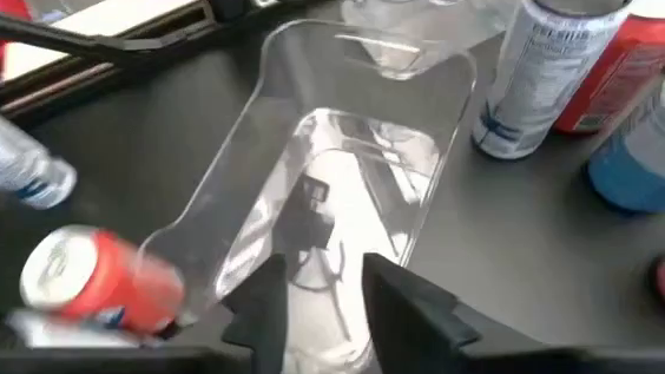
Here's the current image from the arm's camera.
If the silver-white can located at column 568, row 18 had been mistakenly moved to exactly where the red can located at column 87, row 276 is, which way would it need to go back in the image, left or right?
Right.
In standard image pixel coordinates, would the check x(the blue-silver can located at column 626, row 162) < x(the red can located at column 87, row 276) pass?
No.
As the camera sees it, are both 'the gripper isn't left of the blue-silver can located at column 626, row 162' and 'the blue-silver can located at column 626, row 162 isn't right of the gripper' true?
No.
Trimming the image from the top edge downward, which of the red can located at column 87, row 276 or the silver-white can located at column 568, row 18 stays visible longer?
The red can.
